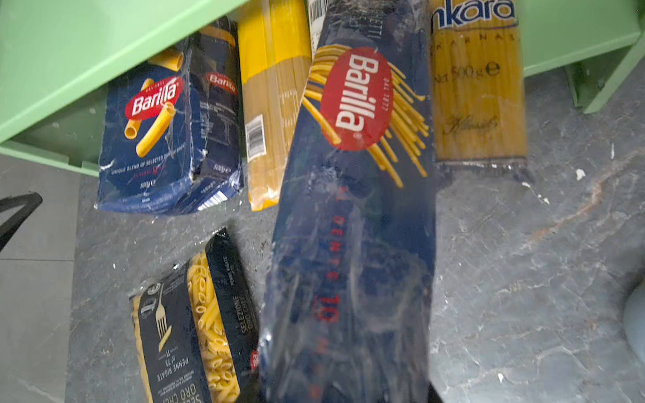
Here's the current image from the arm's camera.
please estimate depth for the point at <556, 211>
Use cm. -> 28.5 centimetres.
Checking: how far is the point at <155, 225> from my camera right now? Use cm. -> 58.6 centimetres.
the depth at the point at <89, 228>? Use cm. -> 69.3 centimetres.
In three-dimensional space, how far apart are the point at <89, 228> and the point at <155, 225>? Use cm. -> 22.4 centimetres.
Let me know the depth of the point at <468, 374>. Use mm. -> 298 millimetres.
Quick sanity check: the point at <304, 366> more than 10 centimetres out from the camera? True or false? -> False.
